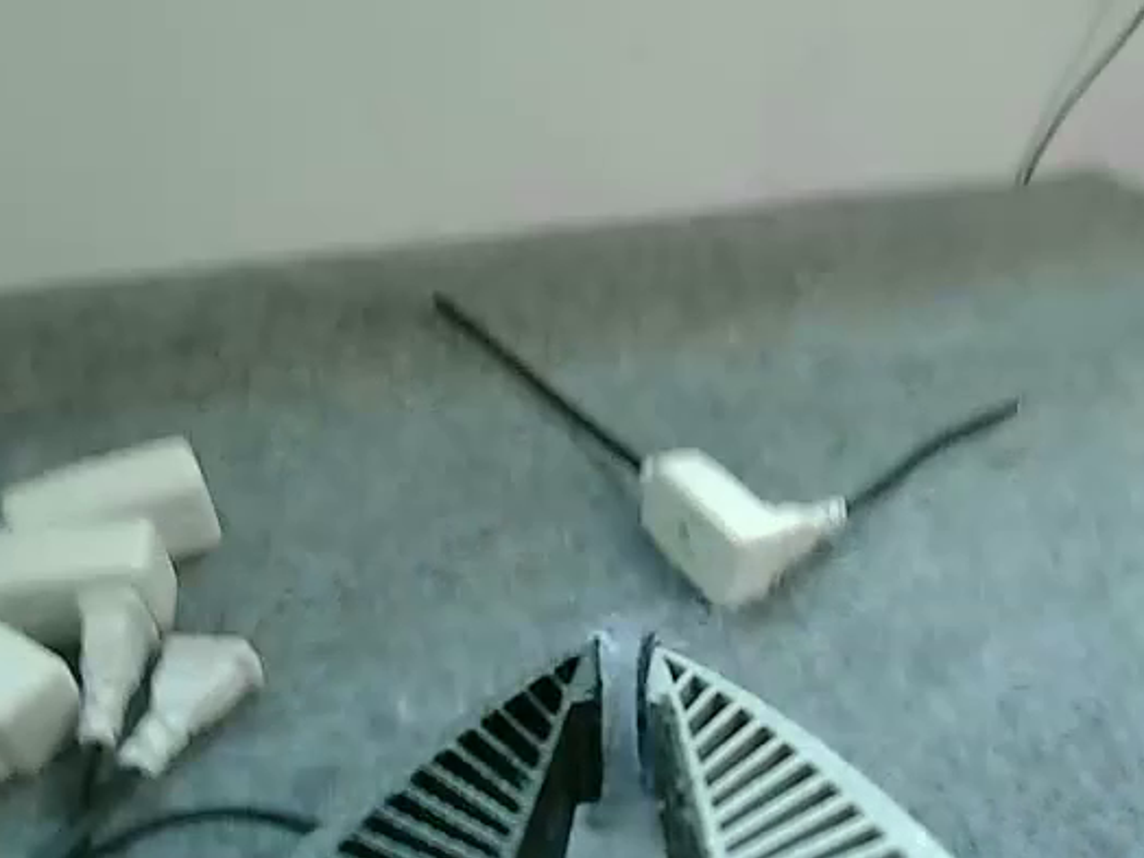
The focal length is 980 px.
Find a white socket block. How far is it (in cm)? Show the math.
Location: (27, 577)
Edge pixels: (61, 529), (71, 642)
Apparent span = sqrt((71 - 61)^2 + (642 - 529)^2) = 113 px
Actual span ≈ 2.8 cm
Distance from the camera = focal length * actual span / apparent span = 980 * 2.8 / 113 = 24.3 cm
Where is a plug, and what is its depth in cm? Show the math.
Location: (206, 671)
Edge pixels: (155, 669), (206, 728)
Apparent span = sqrt((206 - 155)^2 + (728 - 669)^2) = 78 px
Actual span ≈ 2.0 cm
Distance from the camera = focal length * actual span / apparent span = 980 * 2.0 / 78 = 25.1 cm
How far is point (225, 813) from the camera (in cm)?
22.4
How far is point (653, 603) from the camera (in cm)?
29.7
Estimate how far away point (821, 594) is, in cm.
31.0
